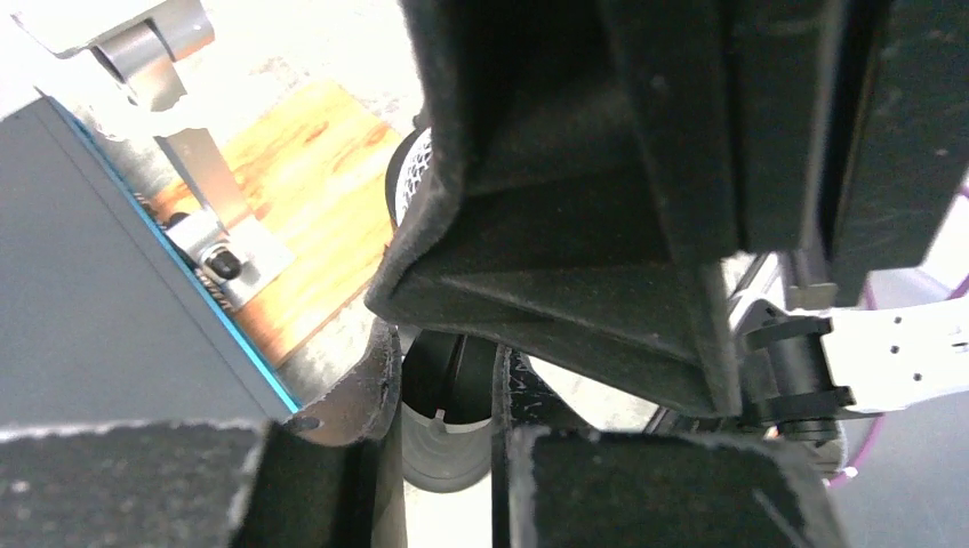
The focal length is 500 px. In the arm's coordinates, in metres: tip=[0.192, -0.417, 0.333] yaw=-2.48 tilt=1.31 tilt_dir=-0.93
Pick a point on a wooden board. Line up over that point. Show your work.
Wooden board: at (307, 160)
Going straight down, the gripper lands at: (444, 434)
Error right in the image ≈ -0.156 m
Error up in the image ≈ 0.278 m
Image right, in the arm's axes = (cos(yaw), sin(yaw)) = (cos(-2.48), sin(-2.48)) = (-0.789, -0.614)
Image up, in the arm's axes = (-sin(yaw), cos(yaw)) = (0.614, -0.789)
Move = error right * image right + error up * image up = -0.156 * (-0.789, -0.614) + 0.278 * (0.614, -0.789) = (0.294, -0.124) m
Target = tip + move = (0.192, -0.417) + (0.294, -0.124) = (0.486, -0.541) m
Distance to move = sqrt(0.294^2 + (-0.124)^2) = 0.319 m
Lined up before the move (within 0.02 m)? 0.319 >= 0.02, so no
